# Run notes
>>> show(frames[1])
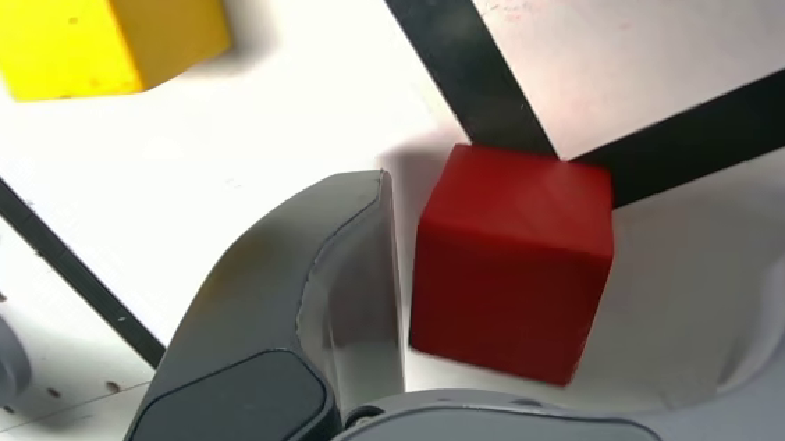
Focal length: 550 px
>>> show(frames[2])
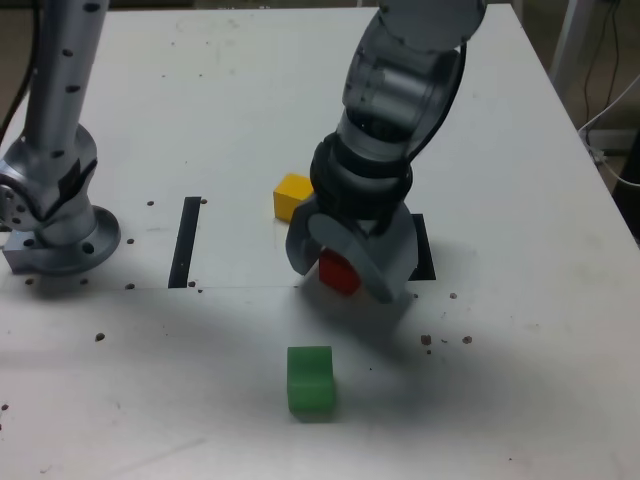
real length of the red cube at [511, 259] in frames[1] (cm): 5.4
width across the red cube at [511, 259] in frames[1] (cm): 3.8
